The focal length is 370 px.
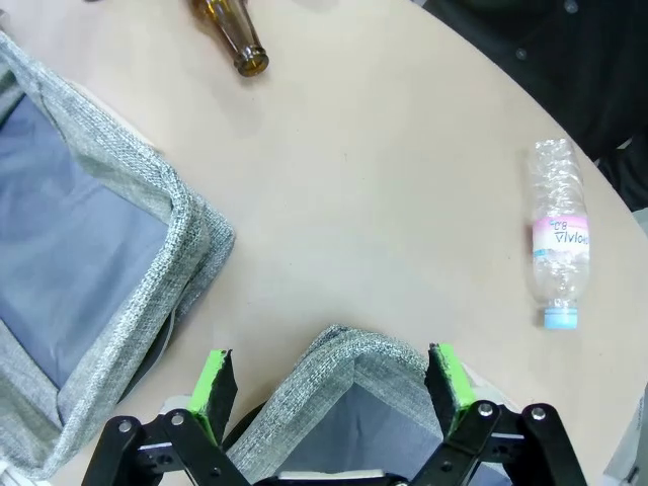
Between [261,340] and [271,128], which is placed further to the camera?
[271,128]

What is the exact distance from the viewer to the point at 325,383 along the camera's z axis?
18.2 cm

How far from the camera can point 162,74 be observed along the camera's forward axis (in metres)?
0.28

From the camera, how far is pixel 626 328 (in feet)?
1.03

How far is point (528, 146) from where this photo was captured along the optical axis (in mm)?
323

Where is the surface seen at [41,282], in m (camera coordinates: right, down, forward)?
(-0.227, 0.026, 0.229)

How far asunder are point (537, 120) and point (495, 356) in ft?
0.82

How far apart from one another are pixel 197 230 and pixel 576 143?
42.3 cm

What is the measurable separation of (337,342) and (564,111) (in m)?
0.39

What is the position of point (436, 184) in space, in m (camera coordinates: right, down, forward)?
(0.096, -0.056, 0.298)

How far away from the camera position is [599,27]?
25.0 cm

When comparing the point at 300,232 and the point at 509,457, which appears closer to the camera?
the point at 509,457

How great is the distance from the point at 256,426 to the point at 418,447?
15.6cm

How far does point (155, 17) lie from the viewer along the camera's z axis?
28.5 cm

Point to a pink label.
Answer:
[558, 238]

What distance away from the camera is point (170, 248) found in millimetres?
155

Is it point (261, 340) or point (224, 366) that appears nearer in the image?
point (224, 366)

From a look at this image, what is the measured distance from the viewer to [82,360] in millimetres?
221
